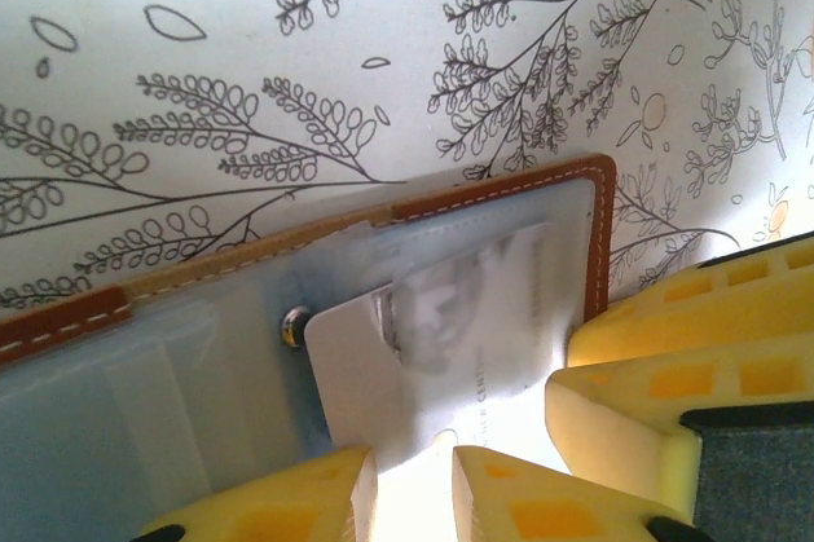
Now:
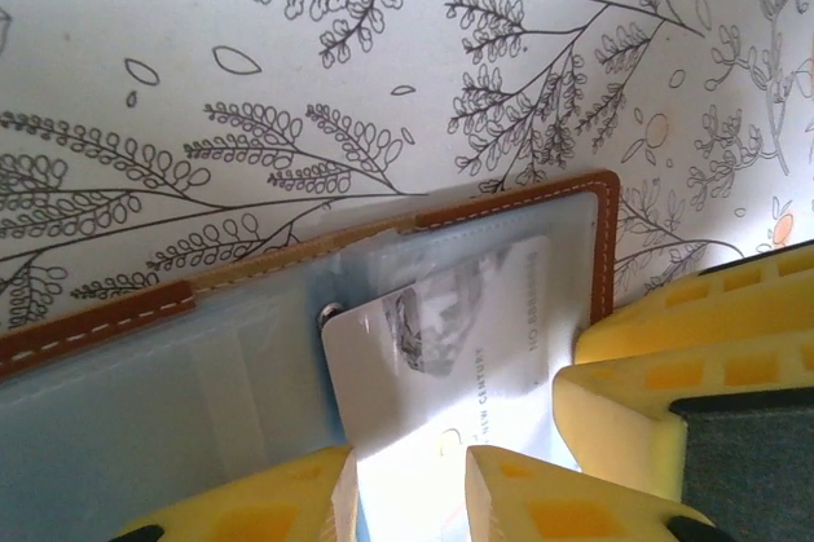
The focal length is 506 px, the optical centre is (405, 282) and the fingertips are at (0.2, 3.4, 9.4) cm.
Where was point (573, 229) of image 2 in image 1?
[568, 219]
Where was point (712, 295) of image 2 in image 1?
[716, 290]
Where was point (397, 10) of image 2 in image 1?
out of view
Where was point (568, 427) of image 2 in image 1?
[562, 436]
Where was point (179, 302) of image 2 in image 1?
[110, 312]
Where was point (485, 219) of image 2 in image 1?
[470, 209]
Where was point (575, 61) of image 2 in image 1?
[568, 33]
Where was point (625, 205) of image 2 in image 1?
[620, 192]
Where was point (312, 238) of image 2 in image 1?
[272, 233]
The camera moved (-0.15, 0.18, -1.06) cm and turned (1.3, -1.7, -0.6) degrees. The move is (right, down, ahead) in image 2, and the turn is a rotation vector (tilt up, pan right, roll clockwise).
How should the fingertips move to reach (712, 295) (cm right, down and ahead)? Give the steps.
Same point in image 1: (716, 290)
Lens distortion: small
Corrected for the turn = (716, 290) rotated by (-1.3, 1.7, 0.6) degrees = (737, 305)
Disparity in x = 737 - 712 = 25 px
Pixels from centre = 737 - 405 = 332 px
Depth = (focal length * move right - pixels from centre * move ahead) / disparity = (506 * (-0.15) - 332 * (-1.06)) / 25 = (-75.9 - (-351.92)) / 25 = 276.02 / 25 = 11.0 cm
Right of the camera = (x - centre x) * depth / focal length = (712 - 405) * 11.0 / 506 = 6.7 cm
Down from the camera = (y - centre y) * depth / focal length = (295 - 282) * 11.0 / 506 = 0.3 cm
From the fingertips = (right, down, depth) - fingertips = (6.7, 0.3, 11.0) - (0.2, 3.4, 9.4) = (6.5, -3.1, 1.6) cm
Between the fingers? no
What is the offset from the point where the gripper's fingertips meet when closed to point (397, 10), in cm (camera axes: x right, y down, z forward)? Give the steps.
Same point in image 1: out of view, so can't triangulate
Estimated depth: about 8.6 cm
Right of the camera = (x - centre x) * depth / focal length = (397 - 405) * 8.6 / 506 = -0.1 cm
Down from the camera = (y - centre y) * depth / focal length = (10 - 282) * 8.6 / 506 = -4.6 cm
From the fingertips = (right, down, depth) - fingertips = (-0.1, -4.6, 8.6) - (0.2, 3.4, 9.4) = (-0.3, -8.0, -0.8) cm
Between the fingers? no
